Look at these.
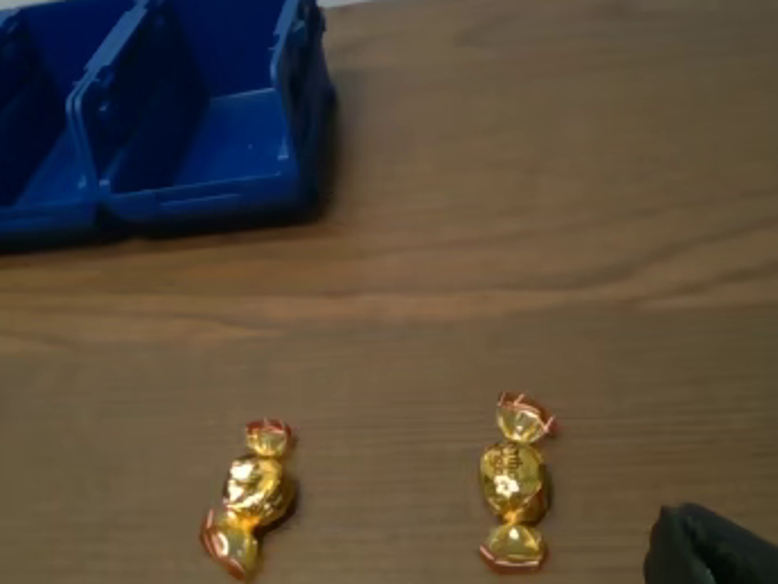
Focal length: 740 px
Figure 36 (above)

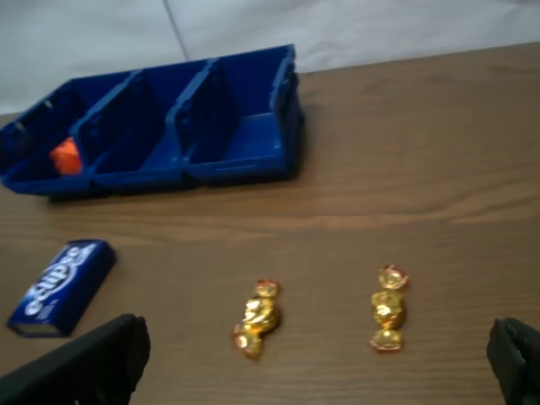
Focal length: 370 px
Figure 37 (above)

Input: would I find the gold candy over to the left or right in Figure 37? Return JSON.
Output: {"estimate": "right"}
